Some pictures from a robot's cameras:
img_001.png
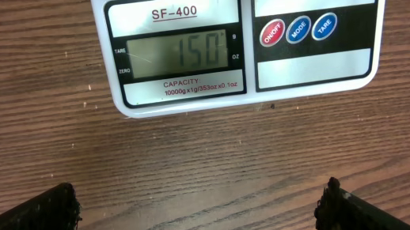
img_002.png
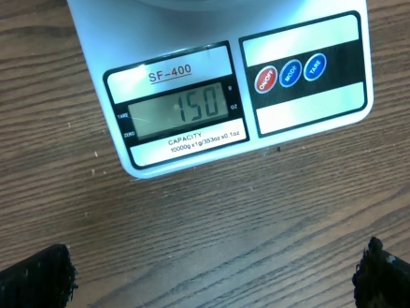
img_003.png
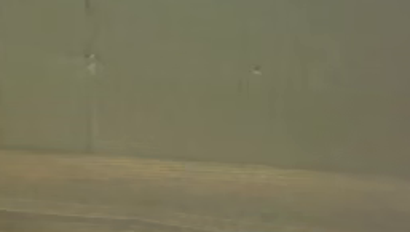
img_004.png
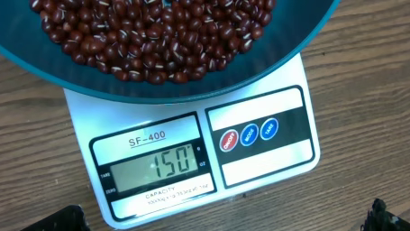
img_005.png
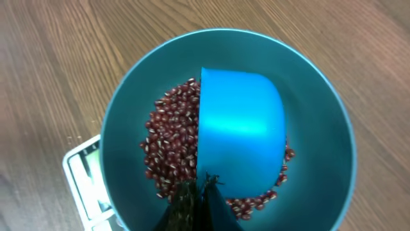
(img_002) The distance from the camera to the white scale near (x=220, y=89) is seventeen centimetres.
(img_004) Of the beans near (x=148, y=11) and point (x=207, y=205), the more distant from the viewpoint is point (x=207, y=205).
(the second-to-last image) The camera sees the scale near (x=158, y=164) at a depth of nineteen centimetres.
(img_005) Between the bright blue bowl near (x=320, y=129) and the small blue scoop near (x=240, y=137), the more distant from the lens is the bright blue bowl.
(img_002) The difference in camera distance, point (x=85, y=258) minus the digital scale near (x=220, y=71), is three centimetres.
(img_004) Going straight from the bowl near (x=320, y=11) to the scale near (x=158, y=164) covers thirteen centimetres.
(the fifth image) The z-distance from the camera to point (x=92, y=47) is twenty-seven centimetres.
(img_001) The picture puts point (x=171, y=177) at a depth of seventeen centimetres.
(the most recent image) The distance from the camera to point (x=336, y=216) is twelve centimetres.
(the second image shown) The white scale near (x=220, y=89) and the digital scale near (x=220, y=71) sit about one centimetre from each other.
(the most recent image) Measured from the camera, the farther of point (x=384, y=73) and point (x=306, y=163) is point (x=384, y=73).
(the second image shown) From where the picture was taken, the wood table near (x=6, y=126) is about eighteen centimetres away.
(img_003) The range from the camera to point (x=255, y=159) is sixty-three centimetres.
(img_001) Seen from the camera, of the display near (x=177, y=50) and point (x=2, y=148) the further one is point (x=2, y=148).
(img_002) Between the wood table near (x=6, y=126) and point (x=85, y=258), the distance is nine centimetres.
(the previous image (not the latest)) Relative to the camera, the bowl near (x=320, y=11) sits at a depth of twelve centimetres.
